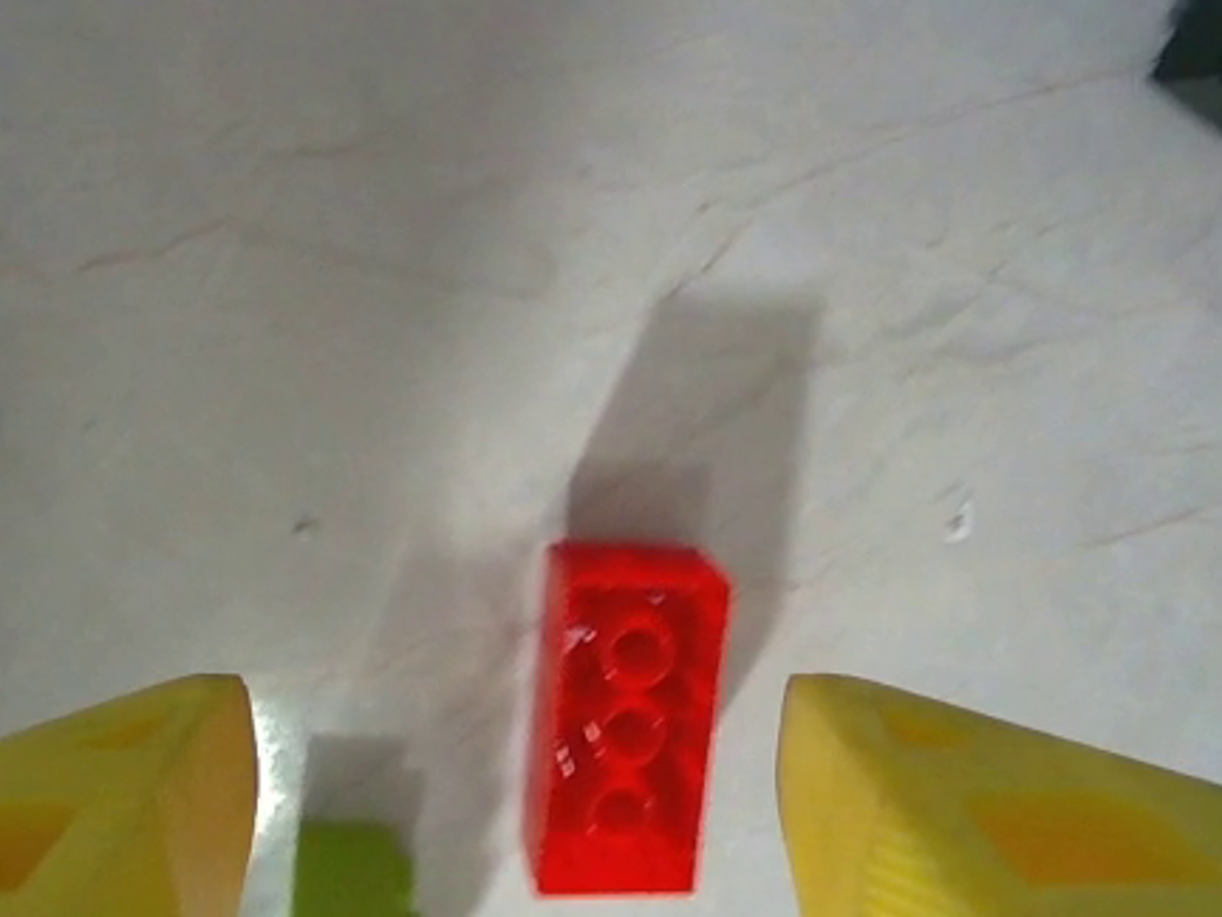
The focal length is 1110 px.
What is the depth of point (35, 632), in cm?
20.9
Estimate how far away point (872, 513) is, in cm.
23.2
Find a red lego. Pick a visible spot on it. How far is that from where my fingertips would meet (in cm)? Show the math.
Where the fingertips would meet: pixel (516, 735), depth ≈ 9.3 cm
Red lego: pixel (632, 615), depth ≈ 20.4 cm
Forward = object depth − fingertip depth = 20.4 − 9.3 = 11.1 cm
Right of the fingertips ≈ 2.2 cm
Down from the fingertips ≈ 2.0 cm
Total distance = √(forward² + right² + down²) = √(11.1² + 2.2² + 2.0²) = 11.5 cm
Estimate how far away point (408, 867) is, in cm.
21.6
